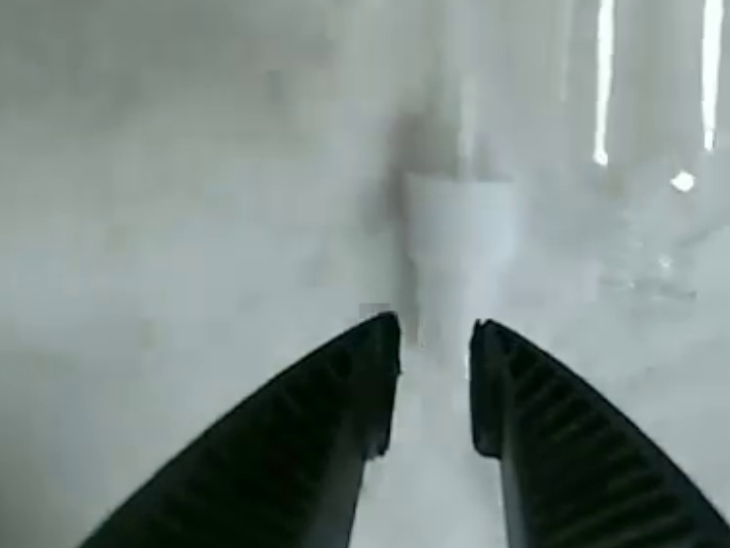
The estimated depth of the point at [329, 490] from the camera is 4 inches.
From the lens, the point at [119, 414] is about 7 inches away.
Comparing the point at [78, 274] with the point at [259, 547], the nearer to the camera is the point at [259, 547].
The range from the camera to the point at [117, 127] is 7 inches.
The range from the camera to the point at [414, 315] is 7 inches.
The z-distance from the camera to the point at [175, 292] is 7 inches.
